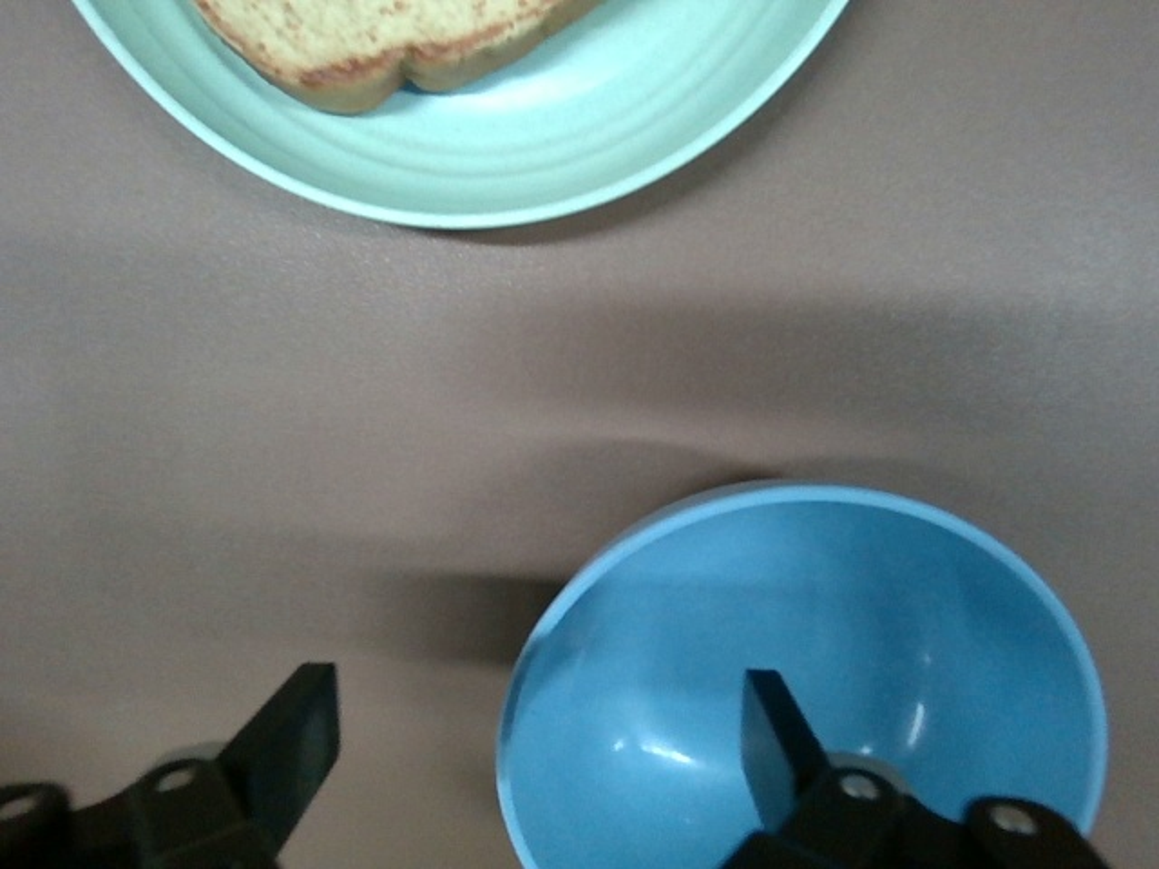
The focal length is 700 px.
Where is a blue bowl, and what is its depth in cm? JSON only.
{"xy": [852, 632], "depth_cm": 20.1}
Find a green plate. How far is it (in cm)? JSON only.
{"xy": [600, 147], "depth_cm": 17.0}
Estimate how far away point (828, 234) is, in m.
0.185
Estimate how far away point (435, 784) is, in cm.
22.5
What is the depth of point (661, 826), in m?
0.197
